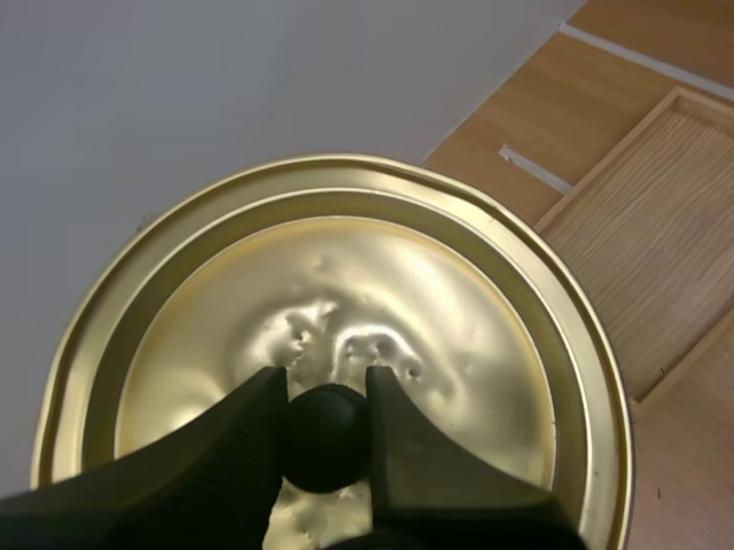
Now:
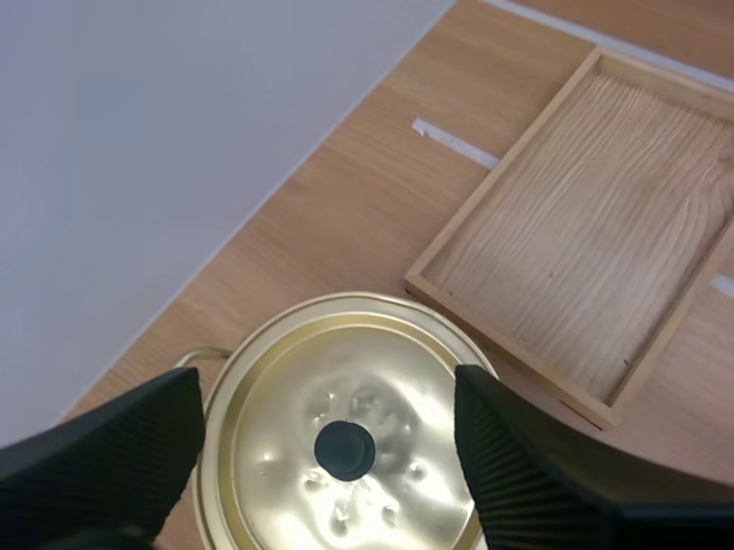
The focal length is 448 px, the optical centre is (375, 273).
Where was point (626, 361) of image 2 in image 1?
[662, 369]
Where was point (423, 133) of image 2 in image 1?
[508, 159]
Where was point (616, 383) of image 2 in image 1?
[650, 385]
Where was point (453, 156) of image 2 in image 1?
[532, 180]
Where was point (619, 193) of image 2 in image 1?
[679, 223]
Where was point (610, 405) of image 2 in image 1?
[640, 401]
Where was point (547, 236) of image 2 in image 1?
[606, 256]
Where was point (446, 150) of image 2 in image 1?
[526, 175]
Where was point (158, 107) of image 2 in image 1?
[306, 144]
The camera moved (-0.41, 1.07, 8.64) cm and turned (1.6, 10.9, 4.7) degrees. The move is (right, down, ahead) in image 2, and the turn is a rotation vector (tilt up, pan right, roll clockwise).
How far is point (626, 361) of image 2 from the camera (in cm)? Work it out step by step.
In image 1: (662, 369)
Lens distortion: small
With the camera's turn undone = (662, 369) rotated by (-1.6, -10.9, -4.7) degrees = (561, 354)
Shift in x = 561 - 626 = -65 px
Pixels from centre = 561 - 375 = 186 px
Depth = (focal length * move right - pixels from centre * move ahead) / shift = (448 * (-0.41) - 186 * 8.64) / (-65) = (-183.68 - 1607.04) / (-65) = -1790.72 / (-65) = 27.5 cm
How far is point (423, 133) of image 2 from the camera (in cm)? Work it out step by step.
In image 1: (508, 159)
Lens distortion: small
With the camera's turn undone = (508, 159) rotated by (-1.6, -10.9, -4.7) degrees = (410, 169)
Shift in y = 169 - 133 = 36 px
Pixels from centre = 169 - 273 = -104 px
Depth = (focal length * move down - pixels from centre * move ahead) / shift = (448 * 1.07 - (-104) * 8.64) / 36 = (479.36 - (-898.56)) / 36 = 1377.92 / 36 = 38.3 cm
